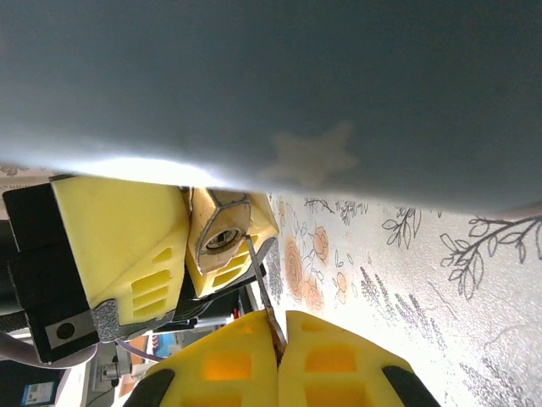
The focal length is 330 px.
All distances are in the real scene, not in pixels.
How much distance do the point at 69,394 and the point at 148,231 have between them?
107.8 centimetres

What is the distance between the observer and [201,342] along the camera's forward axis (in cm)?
7.4

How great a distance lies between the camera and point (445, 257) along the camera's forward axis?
0.261 feet

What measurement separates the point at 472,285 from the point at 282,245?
169 millimetres

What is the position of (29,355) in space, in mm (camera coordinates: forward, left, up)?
(134, 100, -62)

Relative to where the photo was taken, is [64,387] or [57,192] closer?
[57,192]

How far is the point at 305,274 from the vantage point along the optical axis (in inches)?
7.42

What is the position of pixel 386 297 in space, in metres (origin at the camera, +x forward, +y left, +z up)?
(0.106, -0.037, -0.030)

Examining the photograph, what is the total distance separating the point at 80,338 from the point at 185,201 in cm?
9.4

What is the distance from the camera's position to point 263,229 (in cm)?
10.0

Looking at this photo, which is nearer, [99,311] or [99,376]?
[99,311]

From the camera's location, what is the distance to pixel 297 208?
0.639 feet

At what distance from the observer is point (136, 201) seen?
0.076 metres

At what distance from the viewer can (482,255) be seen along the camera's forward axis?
69 mm

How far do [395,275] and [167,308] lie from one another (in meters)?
0.076

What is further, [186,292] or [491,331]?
[186,292]

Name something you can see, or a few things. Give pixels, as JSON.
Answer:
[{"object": "key", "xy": [258, 281]}]

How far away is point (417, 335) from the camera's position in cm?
9.1
